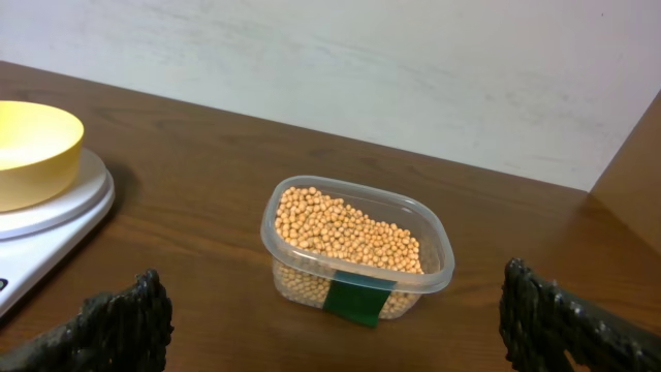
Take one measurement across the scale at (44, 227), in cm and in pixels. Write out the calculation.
True size ≈ 4.7 cm
Opposite edges: (23, 209), (66, 253)
Size in the image = √((66 - 23)² + (253 - 209)²) = 62 px
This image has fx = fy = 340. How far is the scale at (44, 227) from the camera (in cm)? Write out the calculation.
Depth = focal length · true size / size in the image = 340 · 4.7 / 62 = 25.8 cm
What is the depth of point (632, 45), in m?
0.539
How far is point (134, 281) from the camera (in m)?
0.274
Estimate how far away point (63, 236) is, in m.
0.266
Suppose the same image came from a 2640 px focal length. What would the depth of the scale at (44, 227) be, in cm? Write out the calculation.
Depth = focal length · true size / size in the image = 2640 · 4.7 / 62 = 200.1 cm
